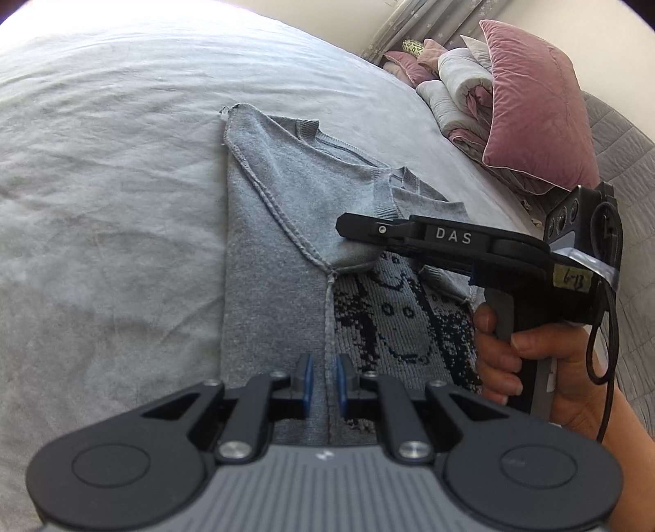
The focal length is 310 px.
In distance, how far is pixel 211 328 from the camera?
5.98 inches

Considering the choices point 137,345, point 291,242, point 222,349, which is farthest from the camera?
point 291,242

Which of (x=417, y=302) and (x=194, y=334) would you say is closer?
(x=194, y=334)

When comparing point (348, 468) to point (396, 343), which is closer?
point (348, 468)

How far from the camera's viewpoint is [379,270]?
248 millimetres

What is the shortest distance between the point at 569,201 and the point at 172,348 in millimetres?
253

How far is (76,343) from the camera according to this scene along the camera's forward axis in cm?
11.1

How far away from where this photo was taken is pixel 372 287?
23.0 cm

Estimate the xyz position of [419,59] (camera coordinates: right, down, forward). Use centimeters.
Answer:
(52.7, -127.4, 128.7)

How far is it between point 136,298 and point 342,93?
1.880 feet

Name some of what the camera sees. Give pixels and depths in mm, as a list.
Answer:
- sweater (278, 213): 215 mm
- pale grey bedsheet (102, 184): 162 mm

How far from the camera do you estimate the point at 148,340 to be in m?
0.131

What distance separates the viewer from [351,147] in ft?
1.193

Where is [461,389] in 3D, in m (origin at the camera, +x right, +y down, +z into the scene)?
(0.043, 0.032, 0.085)

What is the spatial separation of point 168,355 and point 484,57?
126.3cm

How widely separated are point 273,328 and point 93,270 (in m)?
0.110

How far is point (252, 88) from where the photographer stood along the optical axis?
34.7 cm

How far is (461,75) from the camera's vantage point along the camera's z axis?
73.5cm
